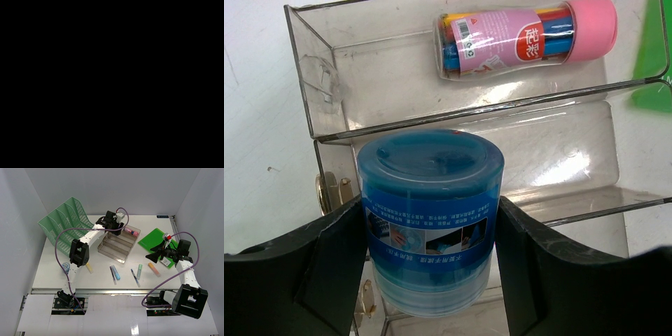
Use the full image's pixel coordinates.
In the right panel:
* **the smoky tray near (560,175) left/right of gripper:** Right.
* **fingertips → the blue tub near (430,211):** 51 millimeters.
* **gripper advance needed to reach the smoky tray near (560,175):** 65 millimeters.
